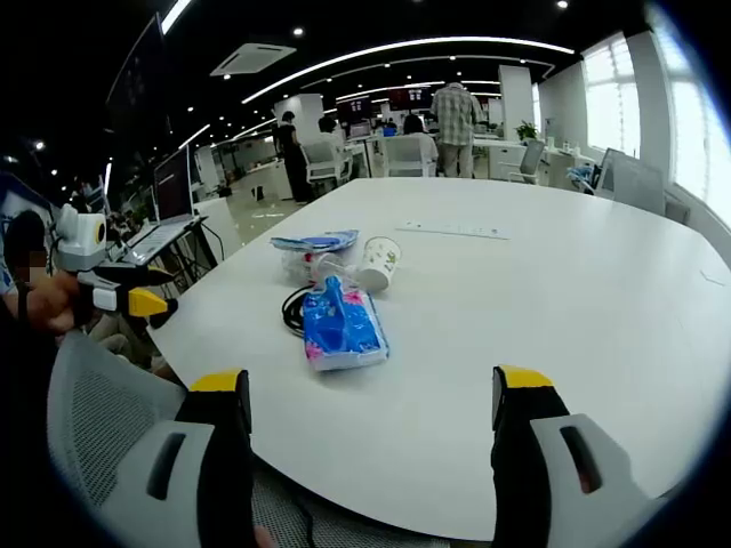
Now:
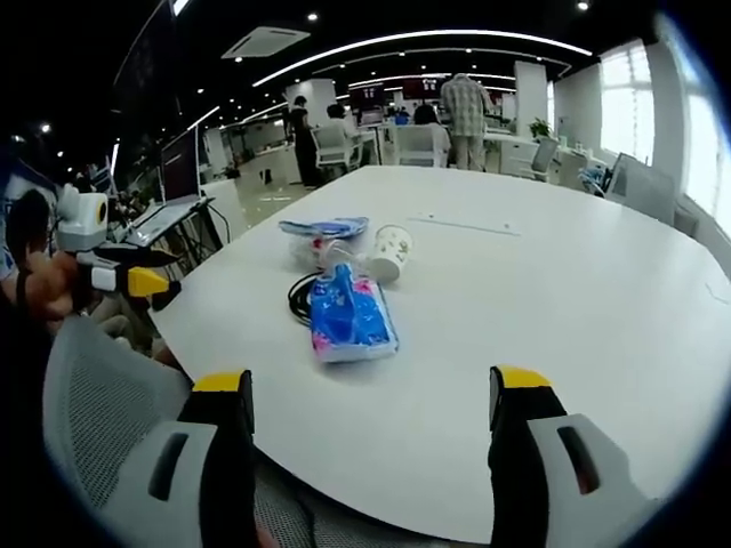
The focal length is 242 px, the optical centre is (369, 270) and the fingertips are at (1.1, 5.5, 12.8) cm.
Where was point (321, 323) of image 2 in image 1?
[314, 333]
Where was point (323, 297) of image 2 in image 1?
[315, 308]
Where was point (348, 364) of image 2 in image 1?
[341, 372]
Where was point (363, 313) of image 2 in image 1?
[354, 322]
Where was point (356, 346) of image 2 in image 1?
[348, 354]
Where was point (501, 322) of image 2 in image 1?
[493, 324]
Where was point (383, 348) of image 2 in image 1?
[373, 355]
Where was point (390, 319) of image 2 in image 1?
[380, 326]
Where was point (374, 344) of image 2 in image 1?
[365, 351]
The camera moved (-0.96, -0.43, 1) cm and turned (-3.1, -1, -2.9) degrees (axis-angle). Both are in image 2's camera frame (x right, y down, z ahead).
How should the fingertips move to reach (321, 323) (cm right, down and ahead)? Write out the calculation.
Match in image 1: (314, 333)
Lens distortion: small
Corrected for the turn = (314, 333) rotated by (3.1, 1, 2.9) degrees = (316, 316)
Parallax in y = 316 − 323 = -7 px, too small to triangulate
Depth ≈ 29.9 cm
Right of the camera ≈ -6.1 cm
Down from the camera ≈ 6.8 cm
Offset = (right, down, depth) − fingertips = (-6.1, 6.8, 29.9) − (1.1, 5.5, 12.8) = (-7.2, 1.3, 17.1) cm
Between the fingers? no
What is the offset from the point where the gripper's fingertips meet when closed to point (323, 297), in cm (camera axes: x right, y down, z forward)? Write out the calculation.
Match in image 1: (315, 308)
Lens distortion: small
Corrected for the turn = (315, 308) rotated by (3.1, 1, 2.9) degrees = (318, 292)
Parallax in x = 318 − 323 = -5 px, too small to triangulate
Depth ≈ 33.0 cm
Right of the camera = (x − centre x) × depth / focal length = (323 − 369) × 33.0 / 242 = -6.3 cm
Down from the camera = (y − centre y) × depth / focal length = (297 − 270) × 33.0 / 242 = 3.7 cm
Offset = (right, down, depth) − fingertips = (-6.3, 3.7, 33.0) − (1.1, 5.5, 12.8) = (-7.4, -1.8, 20.2) cm
Between the fingers? no
